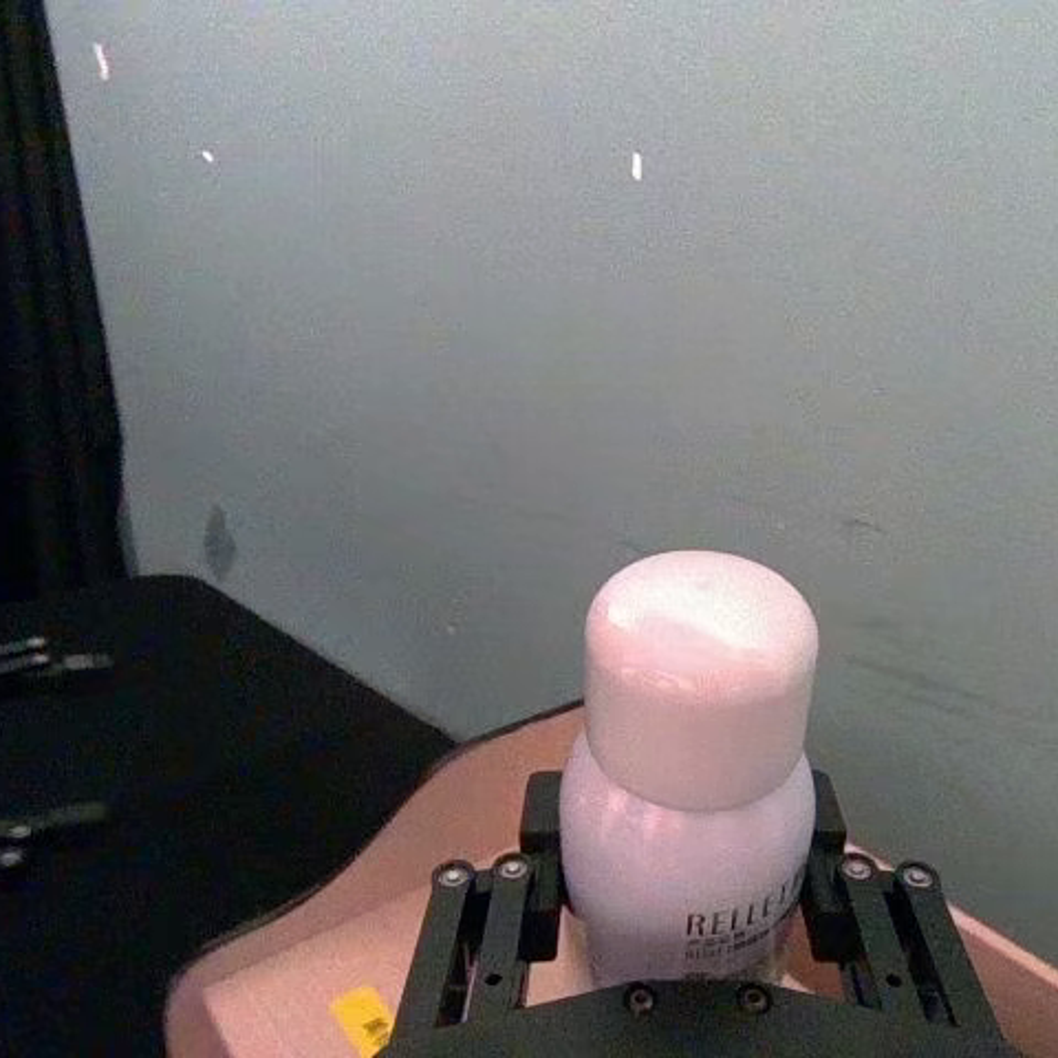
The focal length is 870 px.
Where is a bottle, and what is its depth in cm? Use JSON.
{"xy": [684, 787], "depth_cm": 12.0}
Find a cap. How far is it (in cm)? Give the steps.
Location: (699, 638)
Opposite edges: (700, 552), (700, 810)
Apparent span = 810 - 552 = 258 px
Physical span ≈ 3.7 cm
Distance from the camera = focal length * physical span / apparent span = 870 * 3.7 / 258 = 12.5 cm
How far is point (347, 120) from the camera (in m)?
0.534
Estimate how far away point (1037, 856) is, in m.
0.339
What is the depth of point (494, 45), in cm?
43.9
